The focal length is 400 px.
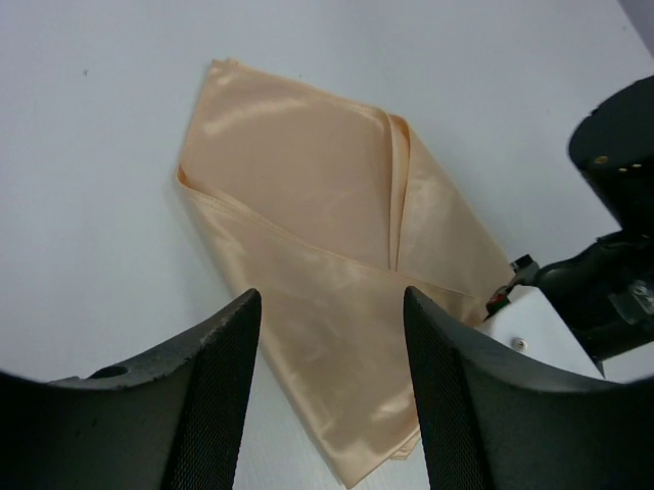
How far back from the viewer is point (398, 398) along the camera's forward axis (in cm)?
30.2

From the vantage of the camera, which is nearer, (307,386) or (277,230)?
(307,386)

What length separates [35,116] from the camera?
291 mm

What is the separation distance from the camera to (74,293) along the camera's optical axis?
0.260 metres

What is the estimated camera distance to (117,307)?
26.5 cm

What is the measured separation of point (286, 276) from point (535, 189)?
0.294m

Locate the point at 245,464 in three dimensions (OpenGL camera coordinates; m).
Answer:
(-0.056, -0.141, -0.256)

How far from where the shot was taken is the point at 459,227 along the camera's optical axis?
0.375m

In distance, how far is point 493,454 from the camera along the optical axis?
66 mm

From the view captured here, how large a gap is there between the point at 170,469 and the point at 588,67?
0.673m

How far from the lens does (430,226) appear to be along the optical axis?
0.363 metres

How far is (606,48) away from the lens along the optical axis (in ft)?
1.899

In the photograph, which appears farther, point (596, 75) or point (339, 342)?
point (596, 75)

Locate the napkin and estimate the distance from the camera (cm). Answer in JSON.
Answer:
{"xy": [308, 214], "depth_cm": 33.2}

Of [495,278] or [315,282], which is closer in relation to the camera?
[315,282]

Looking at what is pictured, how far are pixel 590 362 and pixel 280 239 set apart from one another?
0.220m

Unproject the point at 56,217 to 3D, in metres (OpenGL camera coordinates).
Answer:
(-0.190, 0.020, -0.272)

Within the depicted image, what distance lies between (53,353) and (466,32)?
0.527 m
